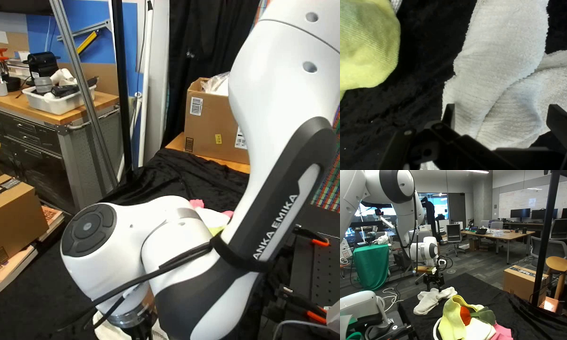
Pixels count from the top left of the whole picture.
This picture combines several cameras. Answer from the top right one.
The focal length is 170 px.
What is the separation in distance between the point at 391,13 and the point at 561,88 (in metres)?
0.207

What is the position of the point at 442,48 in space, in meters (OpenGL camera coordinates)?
(-0.015, 0.049, -0.232)

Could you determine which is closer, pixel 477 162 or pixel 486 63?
pixel 477 162

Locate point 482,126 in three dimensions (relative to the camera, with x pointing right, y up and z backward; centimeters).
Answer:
(2.8, -4.1, -16.6)

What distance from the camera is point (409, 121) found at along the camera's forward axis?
25.2cm

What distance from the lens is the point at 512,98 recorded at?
156mm

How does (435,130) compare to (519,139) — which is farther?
(519,139)

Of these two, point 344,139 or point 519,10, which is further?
point 344,139

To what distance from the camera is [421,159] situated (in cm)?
11.5

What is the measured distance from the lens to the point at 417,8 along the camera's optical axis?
0.758 feet

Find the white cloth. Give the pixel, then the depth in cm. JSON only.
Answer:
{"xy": [499, 64], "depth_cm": 15.2}

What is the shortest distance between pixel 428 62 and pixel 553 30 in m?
0.164

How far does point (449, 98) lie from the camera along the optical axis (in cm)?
16.9

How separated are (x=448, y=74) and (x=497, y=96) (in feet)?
0.325

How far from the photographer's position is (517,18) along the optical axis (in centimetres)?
16.3

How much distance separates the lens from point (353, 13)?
16.3cm

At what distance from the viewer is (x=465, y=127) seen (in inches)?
6.38
